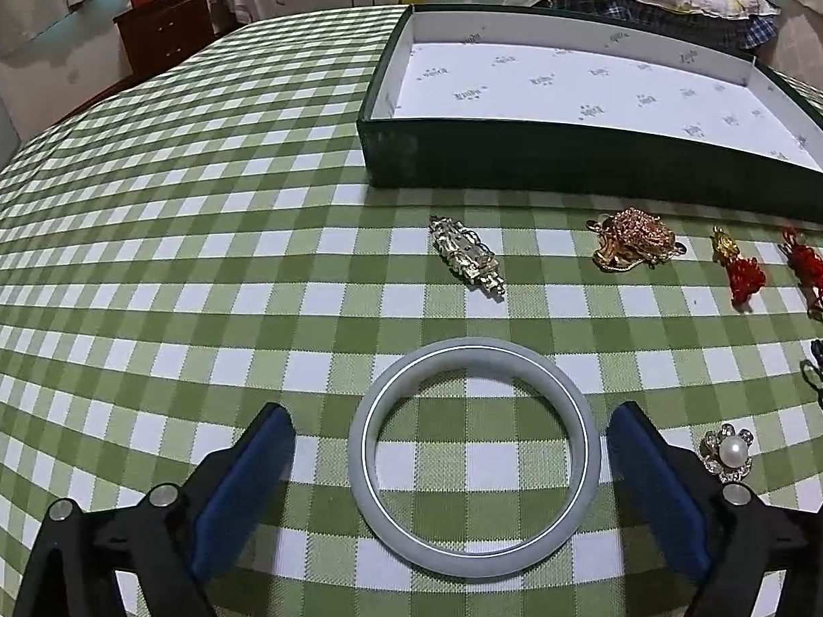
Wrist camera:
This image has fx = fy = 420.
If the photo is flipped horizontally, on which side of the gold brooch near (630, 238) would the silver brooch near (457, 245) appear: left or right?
right
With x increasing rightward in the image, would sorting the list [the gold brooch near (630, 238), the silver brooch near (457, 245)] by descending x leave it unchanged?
yes
